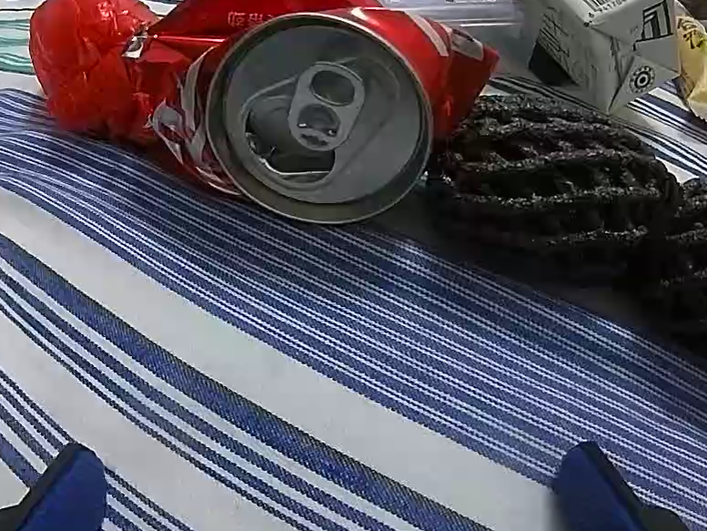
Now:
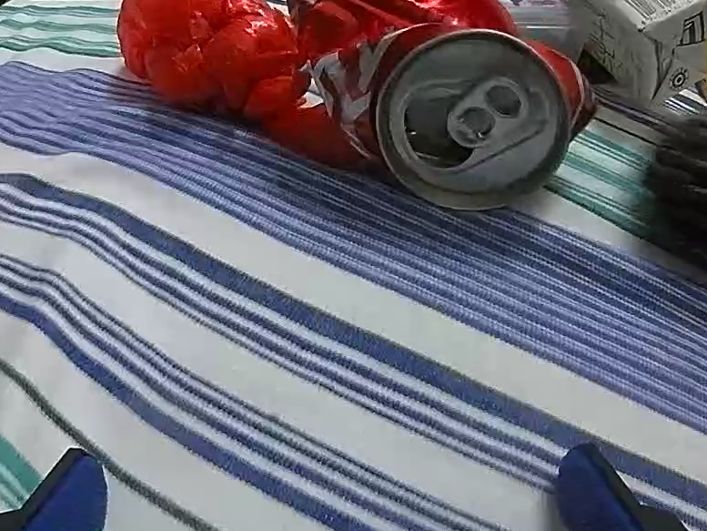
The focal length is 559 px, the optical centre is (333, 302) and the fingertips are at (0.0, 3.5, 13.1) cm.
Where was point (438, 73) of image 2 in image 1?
[275, 69]
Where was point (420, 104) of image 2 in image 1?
[265, 108]
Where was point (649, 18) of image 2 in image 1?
[598, 9]
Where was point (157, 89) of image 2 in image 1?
[55, 115]
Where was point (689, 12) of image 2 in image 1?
[648, 1]
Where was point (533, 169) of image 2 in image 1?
[400, 172]
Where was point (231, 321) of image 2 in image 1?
[86, 361]
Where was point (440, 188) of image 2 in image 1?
[299, 201]
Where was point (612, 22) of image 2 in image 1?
[562, 15]
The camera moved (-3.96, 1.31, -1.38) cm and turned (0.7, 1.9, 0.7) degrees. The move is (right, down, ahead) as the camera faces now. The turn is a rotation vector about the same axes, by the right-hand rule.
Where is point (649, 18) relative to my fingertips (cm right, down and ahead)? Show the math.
Match in image 1: (598, 9)
Lens distortion: too large to triangulate
Depth by eye ≈ 16.8 cm
Right of the camera ≈ 12.1 cm
Down from the camera ≈ -10.8 cm
Offset = (right, down, depth) - fingertips = (12.1, -10.8, 16.8) - (0.0, 3.5, 13.1) = (12.1, -14.3, 3.7) cm
Between the fingers? no
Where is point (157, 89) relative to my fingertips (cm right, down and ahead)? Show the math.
Match in image 1: (55, 115)
Lens distortion: too large to triangulate
Depth by eye ≈ 18.9 cm
Right of the camera ≈ -6.5 cm
Down from the camera ≈ -7.9 cm
Offset = (right, down, depth) - fingertips = (-6.5, -7.9, 18.9) - (0.0, 3.5, 13.1) = (-6.5, -11.4, 5.8) cm
Between the fingers? no
